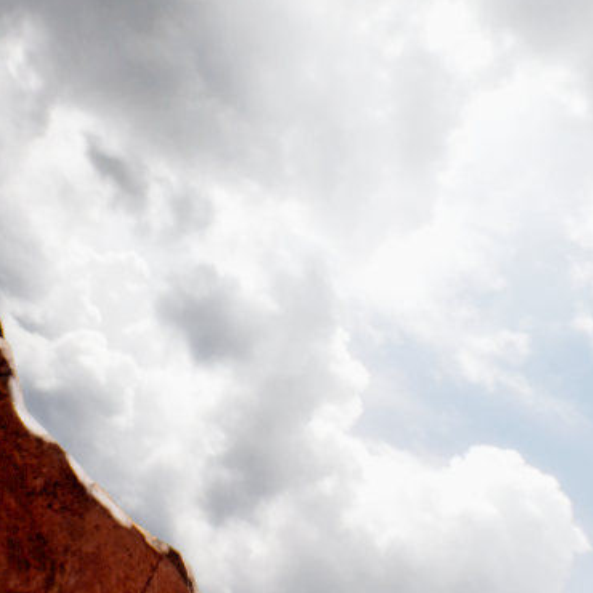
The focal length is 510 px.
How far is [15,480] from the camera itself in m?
14.0

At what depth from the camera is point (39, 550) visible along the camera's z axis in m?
14.1

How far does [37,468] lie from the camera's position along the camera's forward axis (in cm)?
1412

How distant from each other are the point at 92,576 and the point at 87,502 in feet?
7.38

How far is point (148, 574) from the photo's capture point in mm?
16618

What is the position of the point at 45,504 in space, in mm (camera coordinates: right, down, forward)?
(-6822, 5555, 14204)

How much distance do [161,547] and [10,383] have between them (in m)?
7.38

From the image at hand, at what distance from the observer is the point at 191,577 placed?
19310 mm

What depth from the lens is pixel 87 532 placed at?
576 inches

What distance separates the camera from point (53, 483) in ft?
46.7

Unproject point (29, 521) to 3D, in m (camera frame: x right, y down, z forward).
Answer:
(-7.19, 5.98, 14.11)

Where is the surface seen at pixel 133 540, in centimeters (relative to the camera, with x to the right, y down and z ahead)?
(-496, 732, 1601)

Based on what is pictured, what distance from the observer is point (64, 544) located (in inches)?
566

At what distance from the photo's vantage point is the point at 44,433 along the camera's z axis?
14516 mm
